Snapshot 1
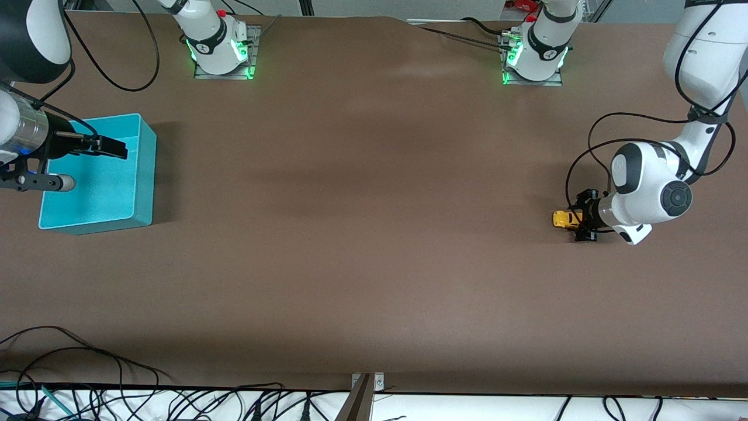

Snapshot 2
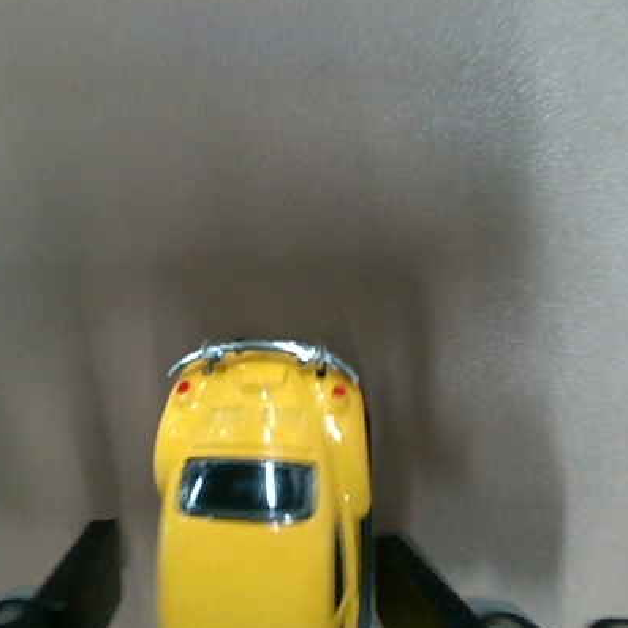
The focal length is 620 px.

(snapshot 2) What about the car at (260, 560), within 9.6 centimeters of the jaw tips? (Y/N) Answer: Y
